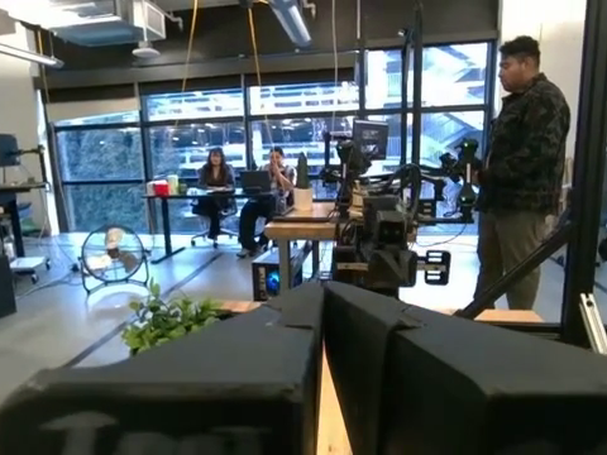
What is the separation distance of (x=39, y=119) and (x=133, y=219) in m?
1.69

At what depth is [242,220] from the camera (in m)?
4.33

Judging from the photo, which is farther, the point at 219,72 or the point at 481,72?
the point at 219,72

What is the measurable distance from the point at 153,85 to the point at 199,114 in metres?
0.66

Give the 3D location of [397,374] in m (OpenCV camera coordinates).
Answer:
(0.015, 0.024, 0.066)

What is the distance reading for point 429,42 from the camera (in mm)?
4215

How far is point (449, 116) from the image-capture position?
429.6 cm

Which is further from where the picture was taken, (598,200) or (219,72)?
(219,72)

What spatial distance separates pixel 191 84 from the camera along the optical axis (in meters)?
4.67

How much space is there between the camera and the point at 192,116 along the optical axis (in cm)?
472.3

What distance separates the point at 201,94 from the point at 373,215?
4471 mm

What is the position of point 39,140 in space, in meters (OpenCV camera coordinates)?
(-3.255, -1.069, 4.881)

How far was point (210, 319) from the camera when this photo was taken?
2.212 feet

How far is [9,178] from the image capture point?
4.11 meters

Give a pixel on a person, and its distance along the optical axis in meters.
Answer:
(522, 151), 1.949 meters

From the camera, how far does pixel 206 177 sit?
14.850 feet

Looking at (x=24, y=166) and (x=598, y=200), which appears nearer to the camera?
(x=598, y=200)

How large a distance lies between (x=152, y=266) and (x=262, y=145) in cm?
179.7
